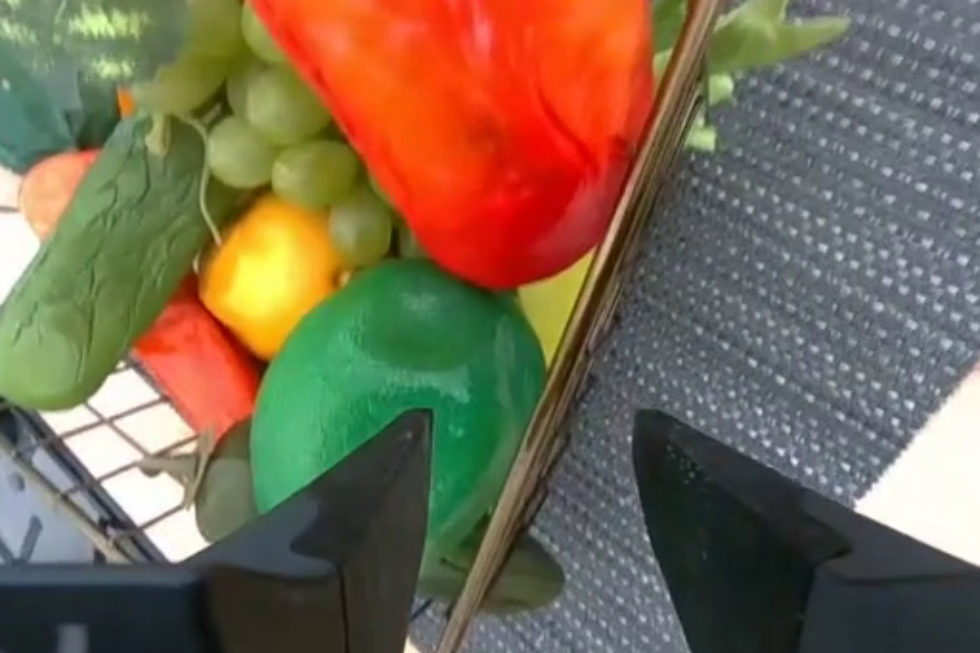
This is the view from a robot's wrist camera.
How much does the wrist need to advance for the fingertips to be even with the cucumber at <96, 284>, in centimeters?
5.8 centimeters
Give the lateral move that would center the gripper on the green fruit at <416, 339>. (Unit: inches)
left 0.9 inches
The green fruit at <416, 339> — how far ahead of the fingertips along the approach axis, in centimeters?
2.8 centimeters
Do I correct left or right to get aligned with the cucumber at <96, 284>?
left
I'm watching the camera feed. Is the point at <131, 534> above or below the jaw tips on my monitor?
below
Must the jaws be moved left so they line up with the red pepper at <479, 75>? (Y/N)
Y
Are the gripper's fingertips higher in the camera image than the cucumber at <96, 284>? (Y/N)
N
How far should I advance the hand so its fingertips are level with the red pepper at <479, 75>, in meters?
0.007 meters
